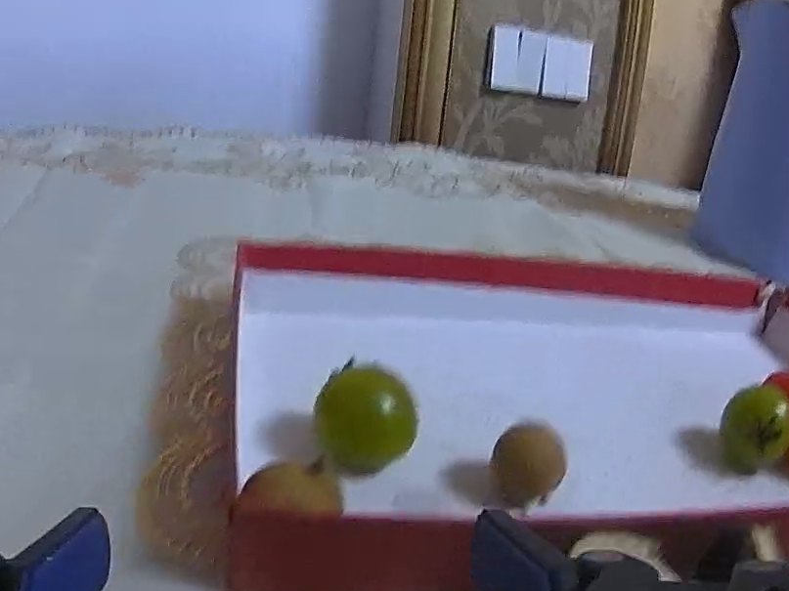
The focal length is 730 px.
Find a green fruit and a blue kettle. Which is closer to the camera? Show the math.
Green fruit: pixel (364, 410), depth ≈ 23.1 cm
Blue kettle: pixel (788, 203), depth ≈ 46.6 cm
Compare the depths: 23.1 < 46.6
Answer: green fruit
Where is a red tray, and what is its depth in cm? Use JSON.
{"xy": [631, 362], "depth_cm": 33.0}
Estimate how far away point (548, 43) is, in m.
0.933
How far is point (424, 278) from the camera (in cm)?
34.8
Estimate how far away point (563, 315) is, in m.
0.357
